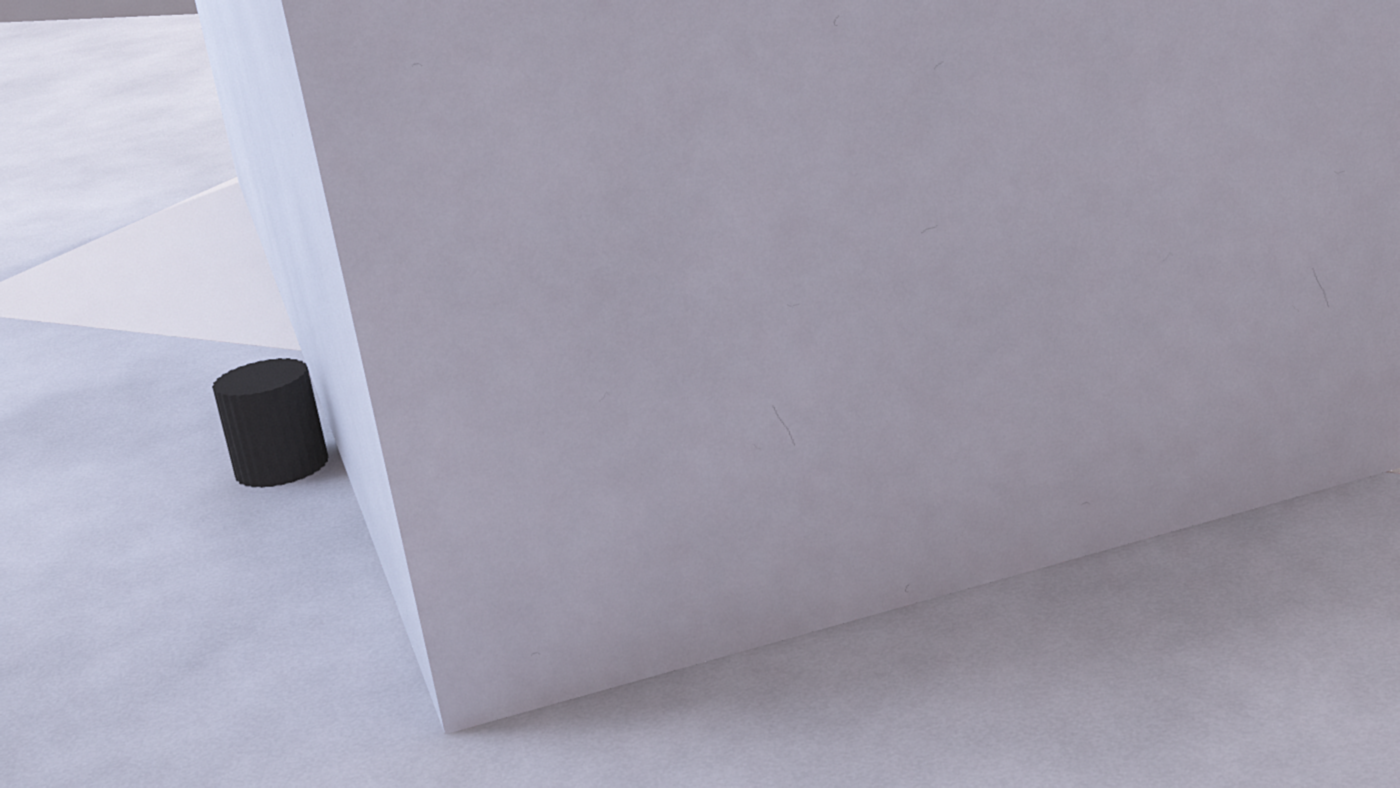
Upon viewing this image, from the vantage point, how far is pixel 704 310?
0.346 meters

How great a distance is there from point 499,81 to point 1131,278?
0.382ft

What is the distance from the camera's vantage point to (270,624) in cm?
40.6

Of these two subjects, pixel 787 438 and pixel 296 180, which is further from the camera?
pixel 296 180

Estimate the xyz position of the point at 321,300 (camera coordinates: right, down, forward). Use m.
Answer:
(-0.071, -0.018, 0.401)

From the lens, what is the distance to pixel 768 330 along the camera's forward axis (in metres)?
0.351

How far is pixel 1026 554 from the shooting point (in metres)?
0.379

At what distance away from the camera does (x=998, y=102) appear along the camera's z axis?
0.349 m

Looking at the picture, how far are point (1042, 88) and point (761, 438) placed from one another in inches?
2.92

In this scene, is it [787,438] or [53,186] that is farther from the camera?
[53,186]

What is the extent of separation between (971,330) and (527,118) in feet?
0.282

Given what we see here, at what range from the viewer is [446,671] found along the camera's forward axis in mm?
354

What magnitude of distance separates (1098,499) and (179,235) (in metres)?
0.378

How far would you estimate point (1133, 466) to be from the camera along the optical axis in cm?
38.0

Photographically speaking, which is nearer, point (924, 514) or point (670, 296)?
point (670, 296)

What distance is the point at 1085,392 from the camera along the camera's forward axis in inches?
14.64

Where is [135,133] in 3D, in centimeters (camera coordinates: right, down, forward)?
(-21.5, -9.9, 81.1)
